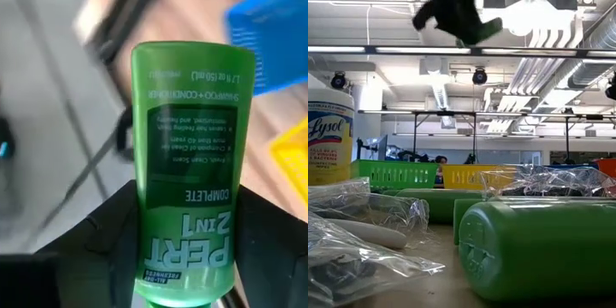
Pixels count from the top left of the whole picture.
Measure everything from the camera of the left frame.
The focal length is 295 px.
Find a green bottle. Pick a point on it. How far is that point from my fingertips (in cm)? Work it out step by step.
Where the fingertips would meet: at (189, 198), depth ~ 11.0 cm
Green bottle: at (183, 167), depth ~ 7.4 cm
Forward = object depth - fingertip depth = 7.4 - 11.0 = -3.6 cm
Right of the fingertips ~ -0.5 cm
Down from the fingertips ~ -1.4 cm
Distance = sqrt(forward**2 + right**2 + down**2) = sqrt((-3.6)**2 + (-0.5)**2 + (-1.4)**2) = 3.9 cm
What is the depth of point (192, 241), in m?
0.076
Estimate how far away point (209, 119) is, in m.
0.072
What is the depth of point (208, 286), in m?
0.078
